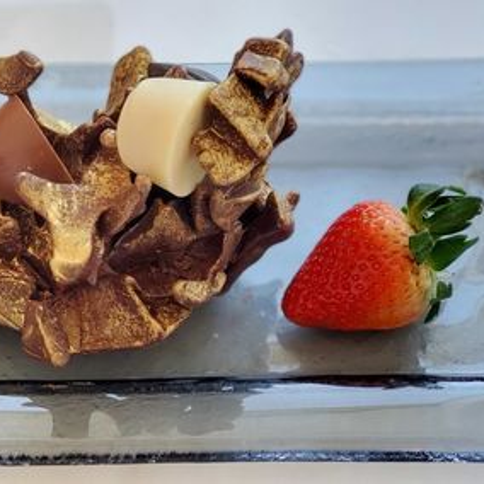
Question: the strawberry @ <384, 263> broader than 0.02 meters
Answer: yes

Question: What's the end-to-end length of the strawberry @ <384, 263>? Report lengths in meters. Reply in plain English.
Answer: The longest measurement of the strawberry @ <384, 263> is around 0.05 meters.

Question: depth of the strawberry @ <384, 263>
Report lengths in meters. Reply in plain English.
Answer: The camera is separated from the strawberry @ <384, 263> by 0.46 meters.

